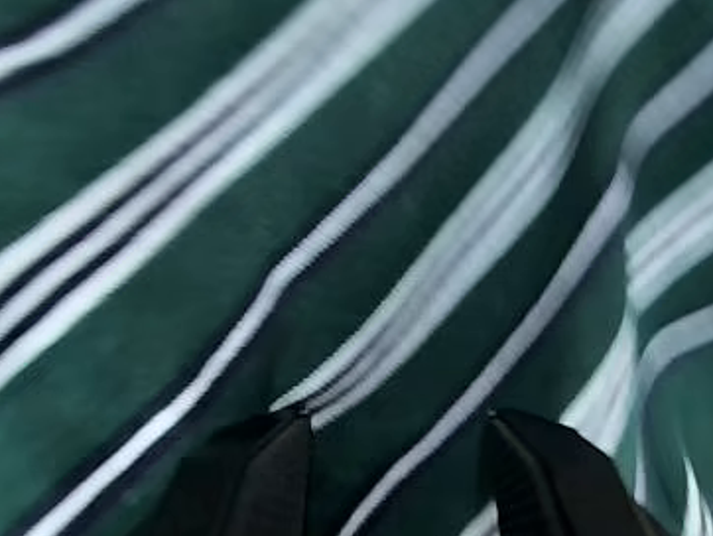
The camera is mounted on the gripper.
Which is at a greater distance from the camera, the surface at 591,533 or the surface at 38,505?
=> the surface at 38,505
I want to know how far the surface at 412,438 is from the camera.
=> 102 mm
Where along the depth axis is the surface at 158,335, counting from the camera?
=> 93 mm
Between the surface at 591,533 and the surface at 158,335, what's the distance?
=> 67 mm
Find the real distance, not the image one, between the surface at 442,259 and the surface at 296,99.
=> 35 mm
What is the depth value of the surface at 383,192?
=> 106 mm
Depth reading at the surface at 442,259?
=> 108 mm
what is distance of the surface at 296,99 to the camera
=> 103 mm
